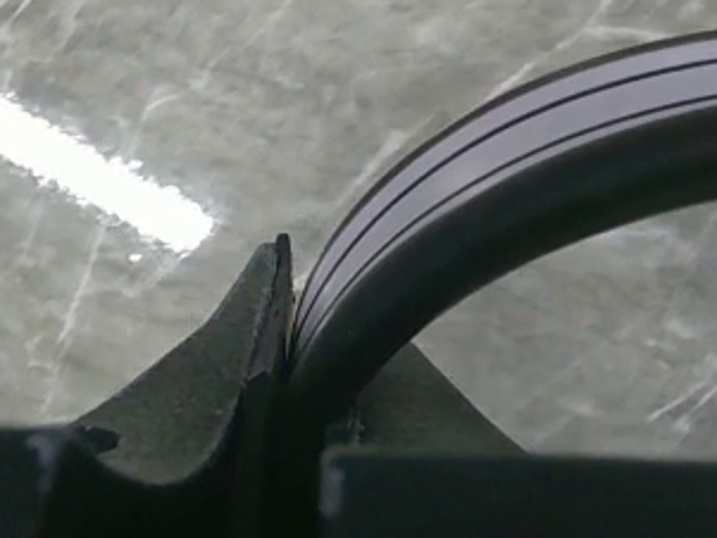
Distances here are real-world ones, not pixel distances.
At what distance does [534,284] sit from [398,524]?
308 millimetres

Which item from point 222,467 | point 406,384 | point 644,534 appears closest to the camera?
point 644,534

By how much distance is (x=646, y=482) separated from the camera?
0.108 ft

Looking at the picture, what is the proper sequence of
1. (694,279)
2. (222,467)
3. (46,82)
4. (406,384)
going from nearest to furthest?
(222,467) < (406,384) < (46,82) < (694,279)

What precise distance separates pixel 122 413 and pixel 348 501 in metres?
0.056

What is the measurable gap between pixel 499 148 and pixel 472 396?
0.881 feet

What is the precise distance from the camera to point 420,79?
1.028 feet

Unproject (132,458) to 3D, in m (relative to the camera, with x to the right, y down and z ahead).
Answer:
(-0.017, 0.014, 0.071)

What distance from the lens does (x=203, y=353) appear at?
0.332 ft

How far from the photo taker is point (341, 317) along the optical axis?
0.295ft

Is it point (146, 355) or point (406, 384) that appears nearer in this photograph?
point (406, 384)

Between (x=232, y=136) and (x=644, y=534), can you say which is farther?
(x=232, y=136)

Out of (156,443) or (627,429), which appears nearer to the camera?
(156,443)

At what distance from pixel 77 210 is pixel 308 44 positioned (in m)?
0.100

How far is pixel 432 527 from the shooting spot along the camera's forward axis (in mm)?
32

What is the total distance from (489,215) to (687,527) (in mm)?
53

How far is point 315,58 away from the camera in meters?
0.311

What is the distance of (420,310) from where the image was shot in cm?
8.7

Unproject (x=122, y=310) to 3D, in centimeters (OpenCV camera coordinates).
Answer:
(-8.4, 1.4, 33.6)

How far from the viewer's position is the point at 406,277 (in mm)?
86

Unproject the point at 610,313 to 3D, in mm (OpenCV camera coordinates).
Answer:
(90, 15, 338)

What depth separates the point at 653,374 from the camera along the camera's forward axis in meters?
0.345

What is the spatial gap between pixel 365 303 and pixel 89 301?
0.869ft
